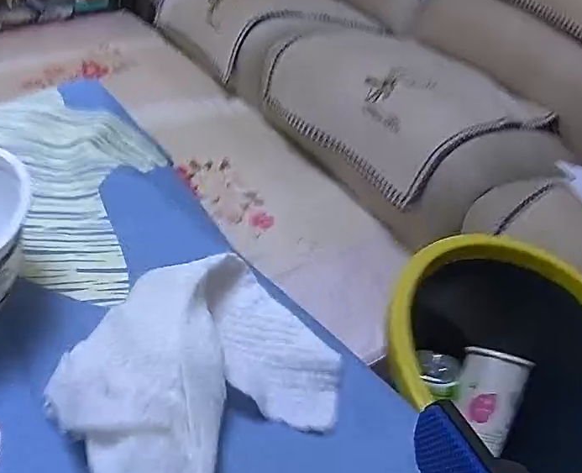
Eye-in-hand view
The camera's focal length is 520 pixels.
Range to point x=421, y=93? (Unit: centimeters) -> 109.1 centimeters
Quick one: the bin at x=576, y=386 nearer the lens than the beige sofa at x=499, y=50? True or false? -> true
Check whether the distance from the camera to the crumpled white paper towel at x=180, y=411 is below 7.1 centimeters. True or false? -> false
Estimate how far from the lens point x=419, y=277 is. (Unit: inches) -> 13.8 inches
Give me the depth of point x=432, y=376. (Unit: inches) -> 16.2 inches
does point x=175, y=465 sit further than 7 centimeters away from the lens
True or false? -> true
